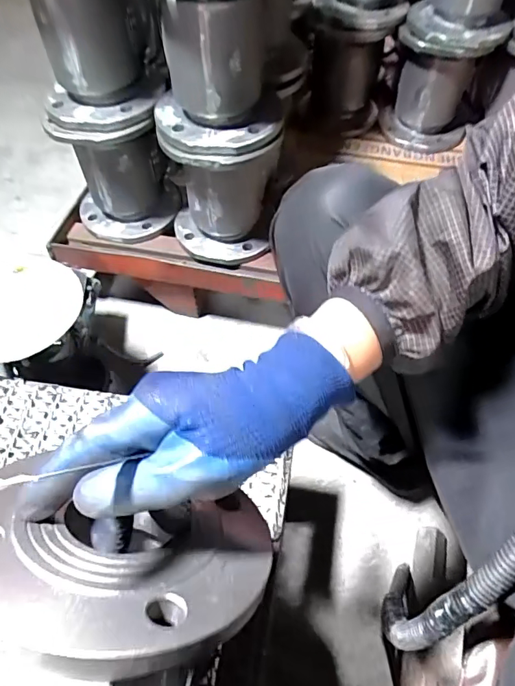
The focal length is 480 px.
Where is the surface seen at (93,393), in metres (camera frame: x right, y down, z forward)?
(-0.196, 0.060, 0.568)

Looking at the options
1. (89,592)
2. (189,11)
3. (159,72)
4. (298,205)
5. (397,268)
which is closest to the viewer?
(89,592)

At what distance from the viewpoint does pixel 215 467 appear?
8.98 inches

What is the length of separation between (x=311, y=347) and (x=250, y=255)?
573 mm

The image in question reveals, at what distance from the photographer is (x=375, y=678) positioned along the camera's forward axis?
0.570 metres

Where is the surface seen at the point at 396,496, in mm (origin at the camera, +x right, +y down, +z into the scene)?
(202, 223, 692)

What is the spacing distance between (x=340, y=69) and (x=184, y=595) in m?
0.907

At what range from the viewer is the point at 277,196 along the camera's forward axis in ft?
3.019

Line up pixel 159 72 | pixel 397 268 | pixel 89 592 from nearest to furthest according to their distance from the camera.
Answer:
pixel 89 592 < pixel 397 268 < pixel 159 72

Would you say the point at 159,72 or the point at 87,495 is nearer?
the point at 87,495

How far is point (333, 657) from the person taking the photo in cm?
58.3

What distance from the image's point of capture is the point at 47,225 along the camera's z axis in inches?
39.54

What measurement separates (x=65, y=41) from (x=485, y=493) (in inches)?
27.81

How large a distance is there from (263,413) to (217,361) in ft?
2.062

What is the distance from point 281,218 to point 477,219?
16.9 centimetres

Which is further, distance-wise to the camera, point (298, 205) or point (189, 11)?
point (189, 11)

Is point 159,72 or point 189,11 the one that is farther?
point 159,72

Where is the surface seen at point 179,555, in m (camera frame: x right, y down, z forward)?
(-0.042, 0.116, 0.262)

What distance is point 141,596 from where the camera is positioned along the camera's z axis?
23.0 centimetres

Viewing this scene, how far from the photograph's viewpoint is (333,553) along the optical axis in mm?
654

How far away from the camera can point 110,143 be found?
0.674m

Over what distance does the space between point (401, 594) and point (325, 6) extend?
36.39 inches

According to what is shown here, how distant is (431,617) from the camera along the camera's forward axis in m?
0.350
